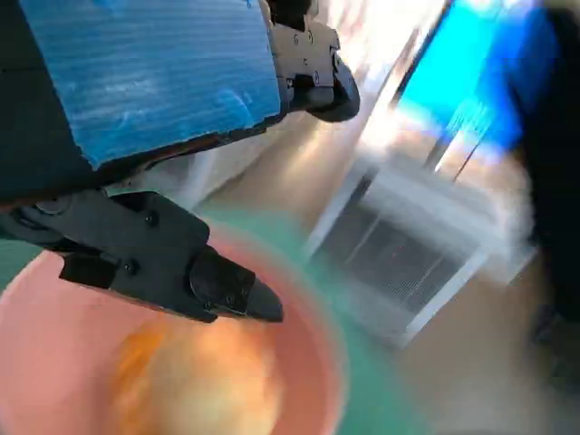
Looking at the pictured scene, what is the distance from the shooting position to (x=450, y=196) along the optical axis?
3.100 feet
